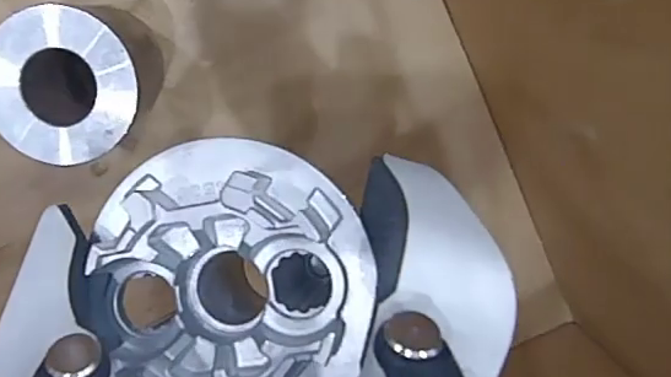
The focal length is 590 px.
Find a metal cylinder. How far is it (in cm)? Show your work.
Location: (58, 74)
Endpoints: (58, 4), (58, 165)
Size in pixels = 165 − 4 = 161 px
True size ≈ 3.9 cm
Distance = focal length × true size ÷ size in pixels = 590 × 3.9 ÷ 161 = 14.3 cm
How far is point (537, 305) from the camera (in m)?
0.220
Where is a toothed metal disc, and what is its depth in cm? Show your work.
Location: (259, 249)
Endpoints: (101, 322), (373, 261)
Size in pixels = √((373 − 101)² + (322 − 261)²) = 279 px
True size ≈ 5.1 cm
Distance = focal length × true size ÷ size in pixels = 590 × 5.1 ÷ 279 = 10.8 cm
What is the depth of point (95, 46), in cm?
14.1
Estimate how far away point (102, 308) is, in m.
0.107
